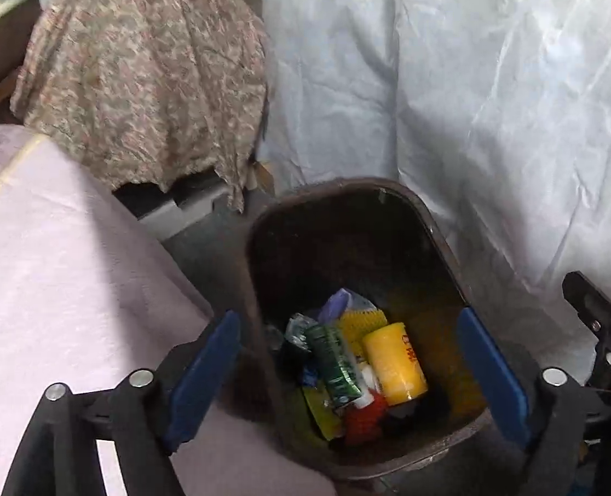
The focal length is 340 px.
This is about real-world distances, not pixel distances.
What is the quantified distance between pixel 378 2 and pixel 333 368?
46.9 centimetres

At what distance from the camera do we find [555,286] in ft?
0.84

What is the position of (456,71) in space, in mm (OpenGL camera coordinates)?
(136, 163, -256)

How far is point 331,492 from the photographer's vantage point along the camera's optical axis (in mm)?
199

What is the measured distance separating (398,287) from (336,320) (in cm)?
12.7

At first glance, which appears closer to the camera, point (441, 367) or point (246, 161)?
point (441, 367)

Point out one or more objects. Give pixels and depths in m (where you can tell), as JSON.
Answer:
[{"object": "purple wrapper", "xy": [340, 304], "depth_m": 0.545}, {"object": "trash bin", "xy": [419, 226], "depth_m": 0.351}, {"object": "yellow canister", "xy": [396, 363], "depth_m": 0.445}, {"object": "pale mauve cloth", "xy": [45, 291]}, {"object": "green carton", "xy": [334, 363], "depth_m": 0.439}, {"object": "paisley-patterned cloth", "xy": [144, 66], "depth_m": 0.553}]

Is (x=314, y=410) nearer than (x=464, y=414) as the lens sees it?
No

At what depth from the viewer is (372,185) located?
14.77 inches

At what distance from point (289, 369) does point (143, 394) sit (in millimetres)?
432

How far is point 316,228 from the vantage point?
41.6cm

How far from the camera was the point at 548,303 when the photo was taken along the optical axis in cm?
26.8

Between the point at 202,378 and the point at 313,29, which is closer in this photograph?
the point at 202,378

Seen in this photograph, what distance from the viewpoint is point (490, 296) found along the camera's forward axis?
1.249ft

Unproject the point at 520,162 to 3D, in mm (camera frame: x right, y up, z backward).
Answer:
(181, 70, -236)

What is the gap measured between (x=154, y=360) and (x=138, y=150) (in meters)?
0.67

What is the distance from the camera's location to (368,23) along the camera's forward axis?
333 millimetres

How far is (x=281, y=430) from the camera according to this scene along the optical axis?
0.797ft
